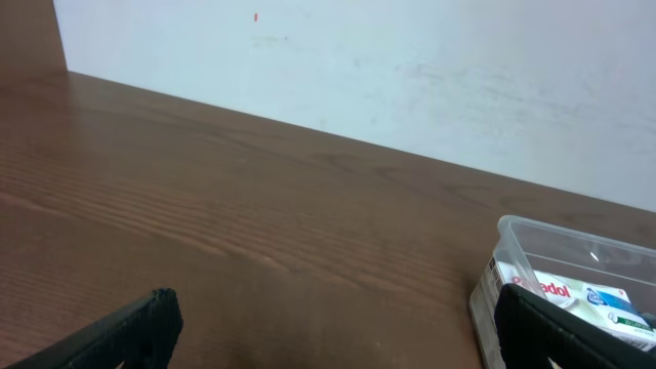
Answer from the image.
> Could you estimate how far the small box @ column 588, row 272 is from the fingertips of the gripper? Tell me briefly.
Something like 32.0 centimetres.
